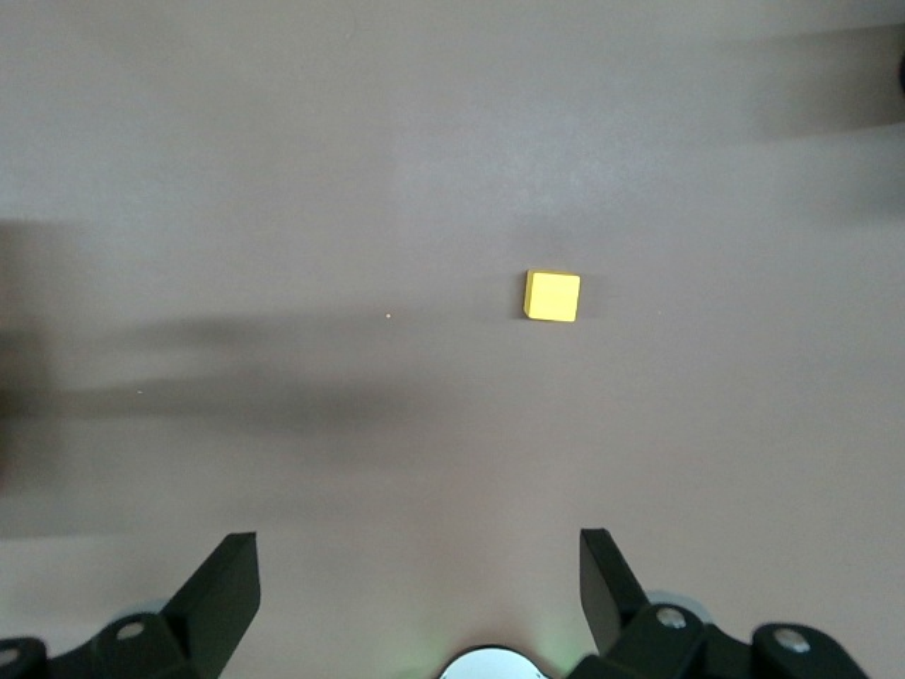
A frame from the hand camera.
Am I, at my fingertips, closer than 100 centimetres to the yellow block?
Yes
